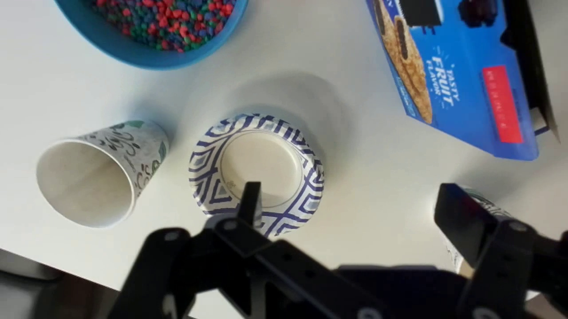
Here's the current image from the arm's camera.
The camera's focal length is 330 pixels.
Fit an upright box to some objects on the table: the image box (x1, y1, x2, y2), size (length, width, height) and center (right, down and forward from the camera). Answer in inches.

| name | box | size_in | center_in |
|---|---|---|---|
| patterned paper cup | [36, 121, 169, 228] | [3.3, 3.3, 4.4] | [-6.8, 0.1, 13.4] |

